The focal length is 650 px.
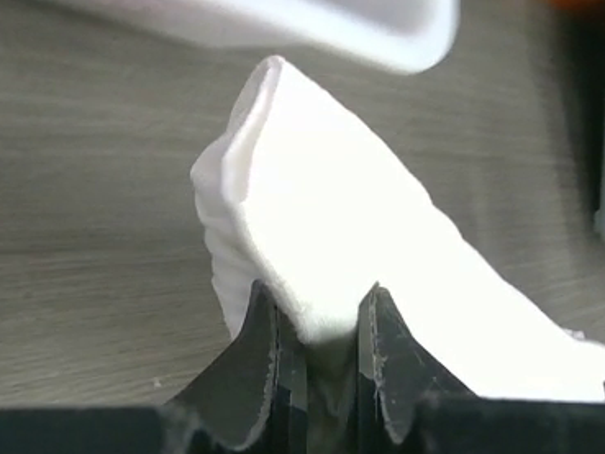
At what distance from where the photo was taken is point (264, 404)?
81mm

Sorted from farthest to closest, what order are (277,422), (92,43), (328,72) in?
(328,72)
(92,43)
(277,422)

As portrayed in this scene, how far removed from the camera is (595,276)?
1.886ft

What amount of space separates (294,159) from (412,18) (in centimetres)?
14.3

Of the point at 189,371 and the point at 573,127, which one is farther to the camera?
the point at 573,127

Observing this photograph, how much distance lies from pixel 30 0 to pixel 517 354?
21.1cm

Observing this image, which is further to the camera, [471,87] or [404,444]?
[471,87]

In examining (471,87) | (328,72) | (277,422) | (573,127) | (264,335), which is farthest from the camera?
(573,127)

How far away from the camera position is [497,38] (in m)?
0.500

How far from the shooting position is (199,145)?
11.32 inches

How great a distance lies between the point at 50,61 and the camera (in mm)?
246

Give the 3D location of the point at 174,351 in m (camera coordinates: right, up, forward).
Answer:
(-0.051, -0.050, 0.265)

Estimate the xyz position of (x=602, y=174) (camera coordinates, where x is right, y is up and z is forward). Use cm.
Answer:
(27.9, 4.9, 57.9)

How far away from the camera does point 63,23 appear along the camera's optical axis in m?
0.251

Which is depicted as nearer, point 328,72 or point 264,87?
point 264,87

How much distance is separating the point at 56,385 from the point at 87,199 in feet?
0.225

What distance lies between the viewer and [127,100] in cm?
26.6

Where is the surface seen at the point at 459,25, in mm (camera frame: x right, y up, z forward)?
(115, 148, 463)

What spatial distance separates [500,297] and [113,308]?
0.148m

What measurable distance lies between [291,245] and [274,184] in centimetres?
1.2

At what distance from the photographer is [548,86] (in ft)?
1.824

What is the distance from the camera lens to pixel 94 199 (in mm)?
251

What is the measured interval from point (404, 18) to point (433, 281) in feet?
0.432
